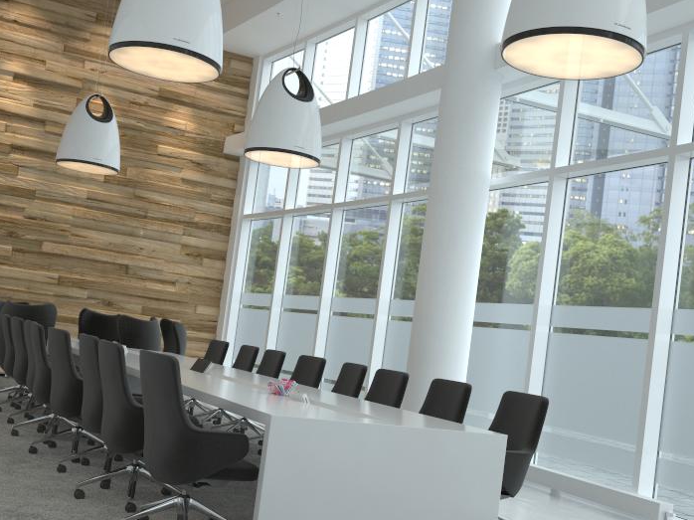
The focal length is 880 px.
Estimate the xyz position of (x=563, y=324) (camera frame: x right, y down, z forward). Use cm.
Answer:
(217, 65, 891)

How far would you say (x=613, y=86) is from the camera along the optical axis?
8833 mm

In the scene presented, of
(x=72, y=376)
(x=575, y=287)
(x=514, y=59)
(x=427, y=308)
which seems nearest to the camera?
(x=514, y=59)

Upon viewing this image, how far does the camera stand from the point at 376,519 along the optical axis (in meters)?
4.66

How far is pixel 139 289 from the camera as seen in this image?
1535 centimetres

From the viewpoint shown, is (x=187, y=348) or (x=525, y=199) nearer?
(x=525, y=199)

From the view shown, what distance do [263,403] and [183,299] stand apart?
10937mm

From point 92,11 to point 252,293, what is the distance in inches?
219

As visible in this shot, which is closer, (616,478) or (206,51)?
(206,51)

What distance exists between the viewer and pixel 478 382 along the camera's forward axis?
392 inches

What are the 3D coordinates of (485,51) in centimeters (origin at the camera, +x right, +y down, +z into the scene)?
(150, -226, 971)

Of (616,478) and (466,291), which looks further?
(466,291)

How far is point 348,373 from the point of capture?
7.95 m

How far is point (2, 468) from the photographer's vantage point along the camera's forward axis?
18.9ft

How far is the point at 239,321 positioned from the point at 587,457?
8627 mm

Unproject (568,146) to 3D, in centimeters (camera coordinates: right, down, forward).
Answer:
(228, -117, 925)

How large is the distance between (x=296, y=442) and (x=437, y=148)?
5.89m

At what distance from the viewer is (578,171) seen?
8864mm

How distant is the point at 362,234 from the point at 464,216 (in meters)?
3.42

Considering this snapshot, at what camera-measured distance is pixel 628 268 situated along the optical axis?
8241 mm

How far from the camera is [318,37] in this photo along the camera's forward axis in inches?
578

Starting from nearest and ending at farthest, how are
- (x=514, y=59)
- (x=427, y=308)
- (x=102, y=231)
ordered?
(x=514, y=59) → (x=427, y=308) → (x=102, y=231)

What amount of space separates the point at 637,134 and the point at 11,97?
34.1 ft
